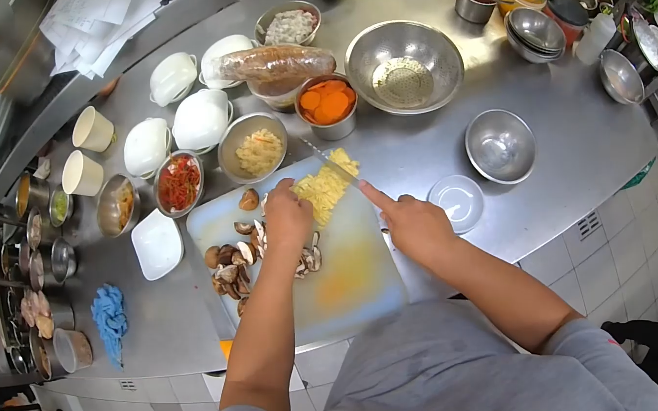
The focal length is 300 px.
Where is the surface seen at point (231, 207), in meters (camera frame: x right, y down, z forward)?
(-0.202, 0.006, 0.602)

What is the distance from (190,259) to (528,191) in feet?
2.443

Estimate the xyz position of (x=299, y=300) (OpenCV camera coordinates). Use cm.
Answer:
(-5.7, 18.1, 55.0)

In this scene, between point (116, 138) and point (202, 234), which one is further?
point (116, 138)

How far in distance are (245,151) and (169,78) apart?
33.1 centimetres

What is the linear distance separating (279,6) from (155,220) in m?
0.630

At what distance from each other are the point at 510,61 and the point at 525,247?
1.559ft

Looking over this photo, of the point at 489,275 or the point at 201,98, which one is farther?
the point at 201,98

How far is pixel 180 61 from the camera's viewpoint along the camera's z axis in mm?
699

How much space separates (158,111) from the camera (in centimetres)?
80.6

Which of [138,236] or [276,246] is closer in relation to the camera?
[276,246]

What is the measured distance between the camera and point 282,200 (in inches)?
18.79

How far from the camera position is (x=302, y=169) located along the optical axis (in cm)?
60.7

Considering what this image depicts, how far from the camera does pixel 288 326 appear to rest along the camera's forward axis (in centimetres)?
42.5

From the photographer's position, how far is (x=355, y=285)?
536 mm

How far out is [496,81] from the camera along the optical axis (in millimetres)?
608

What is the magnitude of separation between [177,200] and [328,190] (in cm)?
36.3

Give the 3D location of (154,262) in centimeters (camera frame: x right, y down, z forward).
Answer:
(-40.5, 14.0, 60.9)

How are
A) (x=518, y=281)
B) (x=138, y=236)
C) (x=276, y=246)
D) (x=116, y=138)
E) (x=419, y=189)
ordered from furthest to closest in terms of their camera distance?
(x=116, y=138) > (x=138, y=236) > (x=419, y=189) > (x=276, y=246) > (x=518, y=281)

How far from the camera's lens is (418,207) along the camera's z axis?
0.415 meters

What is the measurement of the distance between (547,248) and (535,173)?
106.2cm

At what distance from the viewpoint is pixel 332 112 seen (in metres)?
0.553

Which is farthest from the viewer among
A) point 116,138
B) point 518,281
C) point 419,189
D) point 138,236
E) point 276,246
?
point 116,138
